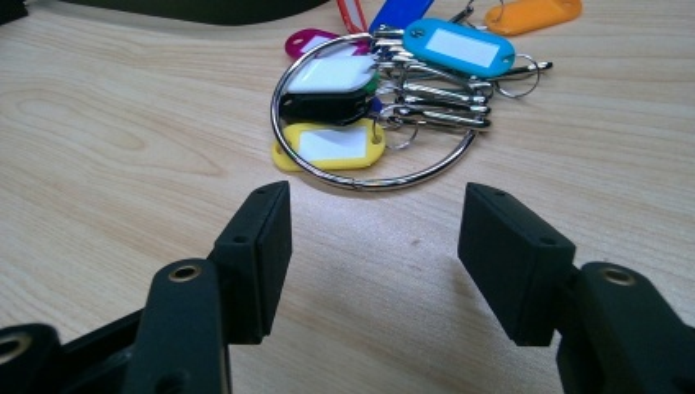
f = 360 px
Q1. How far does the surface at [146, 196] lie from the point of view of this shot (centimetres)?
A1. 15.1 centimetres.

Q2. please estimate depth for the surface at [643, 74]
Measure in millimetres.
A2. 148 millimetres.

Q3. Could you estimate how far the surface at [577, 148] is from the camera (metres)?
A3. 0.133 metres.

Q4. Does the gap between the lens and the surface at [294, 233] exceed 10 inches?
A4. No.

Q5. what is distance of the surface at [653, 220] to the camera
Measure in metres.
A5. 0.114 metres.

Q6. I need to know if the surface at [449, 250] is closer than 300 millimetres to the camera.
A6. Yes.

